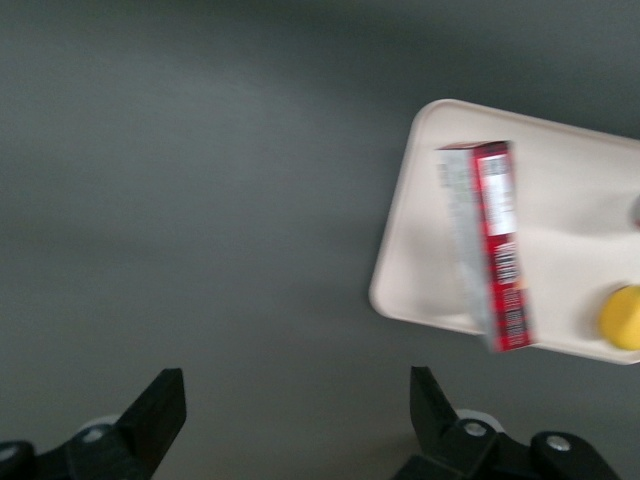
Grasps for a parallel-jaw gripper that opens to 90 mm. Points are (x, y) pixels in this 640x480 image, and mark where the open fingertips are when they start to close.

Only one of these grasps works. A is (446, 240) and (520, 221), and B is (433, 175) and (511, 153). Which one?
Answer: A

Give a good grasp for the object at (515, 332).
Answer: [[448, 265], [526, 245]]

